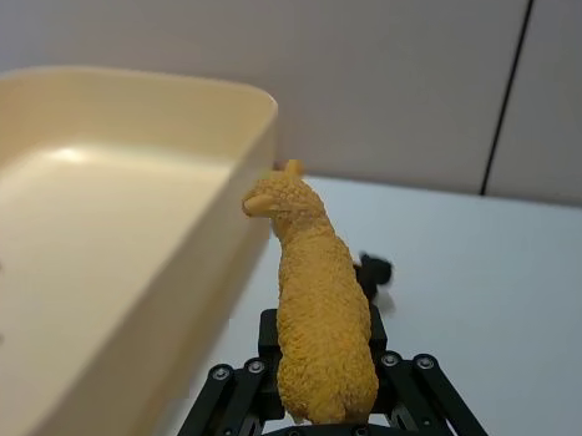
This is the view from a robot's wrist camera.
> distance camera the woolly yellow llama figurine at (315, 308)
147 mm
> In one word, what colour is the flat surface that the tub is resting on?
White
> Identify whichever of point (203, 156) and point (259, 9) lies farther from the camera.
point (203, 156)
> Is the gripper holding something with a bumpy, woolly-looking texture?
Yes, it is.
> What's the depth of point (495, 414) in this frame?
249 mm
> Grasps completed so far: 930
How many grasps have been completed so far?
So far, 930 grasps have been completed.
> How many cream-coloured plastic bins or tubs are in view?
There is one cream-coloured tub.
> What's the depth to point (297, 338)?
143 mm
